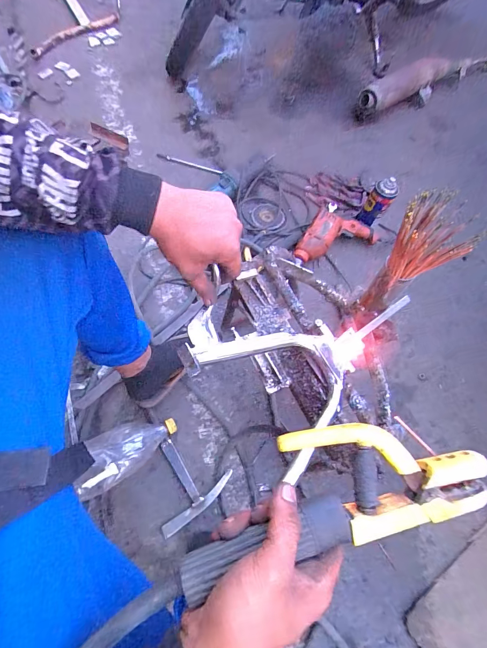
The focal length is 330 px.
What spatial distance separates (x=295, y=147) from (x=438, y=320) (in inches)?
28.35

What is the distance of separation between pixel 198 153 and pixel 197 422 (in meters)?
0.883

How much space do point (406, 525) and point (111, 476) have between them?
0.553m

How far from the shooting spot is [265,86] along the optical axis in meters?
1.295

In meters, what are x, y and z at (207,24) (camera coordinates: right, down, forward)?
(-0.118, -0.982, 1.085)

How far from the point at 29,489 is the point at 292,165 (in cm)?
113.9

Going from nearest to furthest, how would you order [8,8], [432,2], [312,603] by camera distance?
[312,603], [432,2], [8,8]

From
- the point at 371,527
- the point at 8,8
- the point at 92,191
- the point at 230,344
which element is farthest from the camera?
the point at 8,8

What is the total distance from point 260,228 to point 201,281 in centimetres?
63.4

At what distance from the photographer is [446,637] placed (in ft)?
1.908

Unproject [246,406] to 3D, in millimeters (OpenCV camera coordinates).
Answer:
(8, 184, 743)

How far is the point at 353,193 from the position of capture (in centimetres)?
98.4

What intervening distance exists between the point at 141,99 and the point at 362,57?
86.8 cm

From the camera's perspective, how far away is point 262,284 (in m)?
0.587

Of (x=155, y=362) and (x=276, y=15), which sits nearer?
(x=155, y=362)

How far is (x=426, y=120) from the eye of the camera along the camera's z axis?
1.115 metres

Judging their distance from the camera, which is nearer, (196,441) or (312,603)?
(312,603)

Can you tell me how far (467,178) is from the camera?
111.5cm

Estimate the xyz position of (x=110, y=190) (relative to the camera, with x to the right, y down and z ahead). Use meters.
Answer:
(-0.115, -0.115, 0.285)

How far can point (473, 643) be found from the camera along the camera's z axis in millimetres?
581

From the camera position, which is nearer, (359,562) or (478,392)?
(359,562)

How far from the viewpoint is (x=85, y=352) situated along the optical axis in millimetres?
531

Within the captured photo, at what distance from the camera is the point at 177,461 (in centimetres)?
68.2
